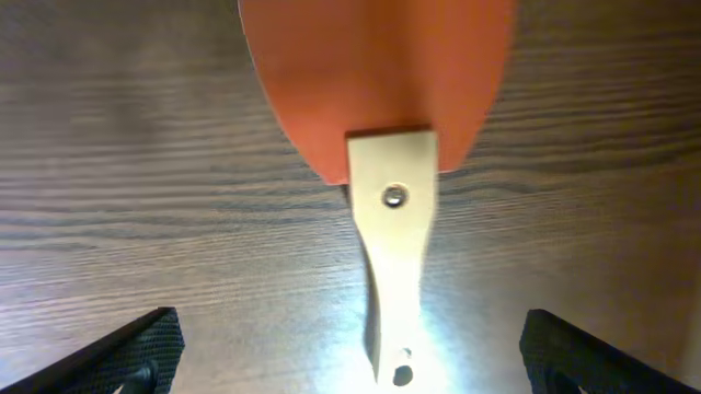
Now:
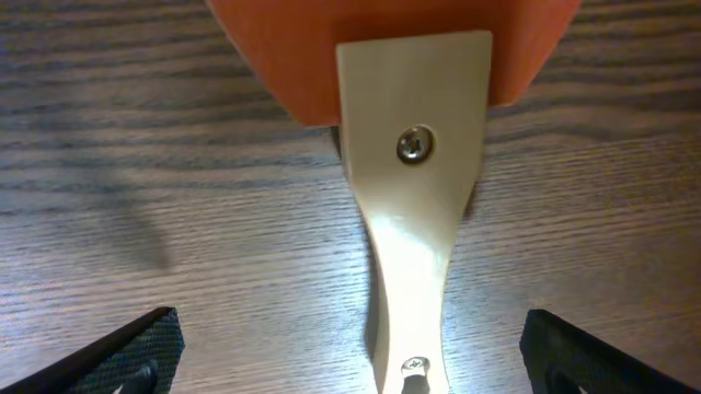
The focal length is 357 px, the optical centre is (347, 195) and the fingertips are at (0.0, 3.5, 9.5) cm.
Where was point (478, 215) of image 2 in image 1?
[441, 244]
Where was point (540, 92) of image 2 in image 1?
[476, 162]
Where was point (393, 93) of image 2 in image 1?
[381, 165]
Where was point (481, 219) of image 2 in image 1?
[443, 247]
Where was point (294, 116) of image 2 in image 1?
[322, 178]
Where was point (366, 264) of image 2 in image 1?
[367, 281]
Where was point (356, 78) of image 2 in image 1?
[359, 157]
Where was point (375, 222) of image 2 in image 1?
[372, 248]
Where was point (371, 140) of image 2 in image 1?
[368, 193]
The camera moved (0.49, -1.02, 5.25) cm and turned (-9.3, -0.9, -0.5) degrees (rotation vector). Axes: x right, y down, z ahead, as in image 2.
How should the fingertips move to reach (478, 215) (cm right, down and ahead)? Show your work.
Match in image 1: (441, 244)
Lens distortion: small
With the camera's turn undone = (441, 244) rotated by (9.3, 0.9, 0.5) degrees = (446, 187)
Shift in x = 446 - 478 = -32 px
Pixels from centre = 446 - 347 = 99 px
Depth = (focal length * move right - pixels from centre * move ahead) / shift = (357 * 0.49 - 99 * 5.25) / (-32) = (174.93 - 519.75) / (-32) = -344.82 / (-32) = 10.8 cm
Right of the camera = (x - centre x) * depth / focal length = (478 - 347) * 10.8 / 357 = 4.0 cm
Down from the camera = (y - centre y) * depth / focal length = (215 - 195) * 10.8 / 357 = 0.6 cm
Offset = (right, down, depth) - fingertips = (4.0, 0.6, 10.8) - (0.0, 3.5, 9.5) = (4.0, -2.9, 1.3) cm
Between the fingers? no
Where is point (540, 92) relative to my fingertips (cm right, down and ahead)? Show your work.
Match in image 1: (476, 162)
Lens distortion: small
With the camera's turn undone = (476, 162) rotated by (9.3, 0.9, 0.5) degrees = (487, 103)
Shift in x = 487 - 540 = -53 px
Pixels from centre = 487 - 347 = 140 px
Depth = (focal length * move right - pixels from centre * move ahead) / shift = (357 * 0.49 - 140 * 5.25) / (-53) = (174.93 - 735) / (-53) = -560.07 / (-53) = 10.6 cm
Right of the camera = (x - centre x) * depth / focal length = (540 - 347) * 10.6 / 357 = 5.7 cm
Down from the camera = (y - centre y) * depth / focal length = (92 - 195) * 10.6 / 357 = -3.1 cm
Offset = (right, down, depth) - fingertips = (5.7, -3.1, 10.6) - (0.0, 3.5, 9.5) = (5.7, -6.6, 1.1) cm
Between the fingers? no
